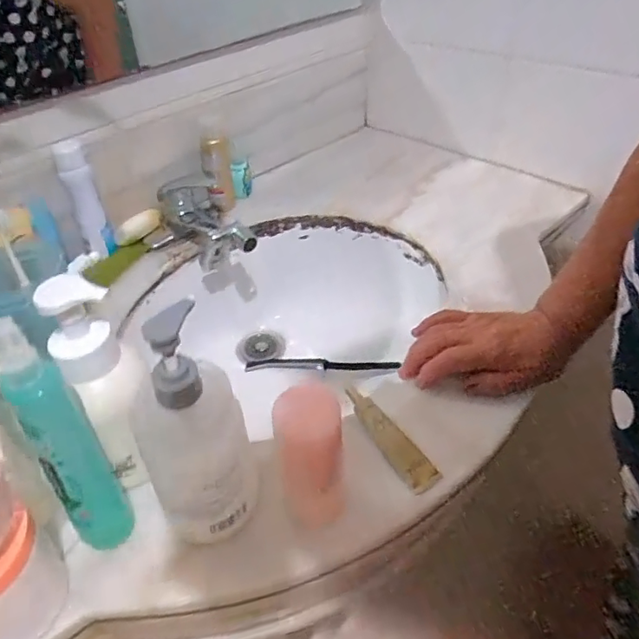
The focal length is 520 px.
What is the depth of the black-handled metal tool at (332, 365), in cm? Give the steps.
Opposite edges: (246, 363), (401, 365)
Actual span across the view ≈ 21.1 cm
Apparent span = √((401 − 246)² + (365 − 363)²) = 155 px
Distance = focal length × actual span / apparent span = 520 × 21.1 / 155 = 70.8 cm
